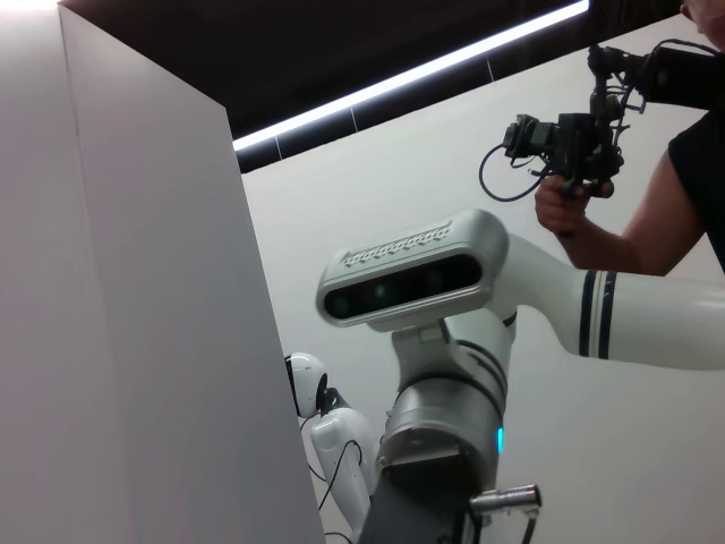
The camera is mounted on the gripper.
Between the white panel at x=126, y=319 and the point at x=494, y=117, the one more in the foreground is the white panel at x=126, y=319.
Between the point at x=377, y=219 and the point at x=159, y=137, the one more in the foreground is the point at x=159, y=137.
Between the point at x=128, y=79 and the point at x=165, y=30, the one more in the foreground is the point at x=128, y=79.
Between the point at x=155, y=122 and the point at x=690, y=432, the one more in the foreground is the point at x=155, y=122.
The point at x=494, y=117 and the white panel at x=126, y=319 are two hundred nineteen centimetres apart.
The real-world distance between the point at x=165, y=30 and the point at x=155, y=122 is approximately three hundred nine centimetres.
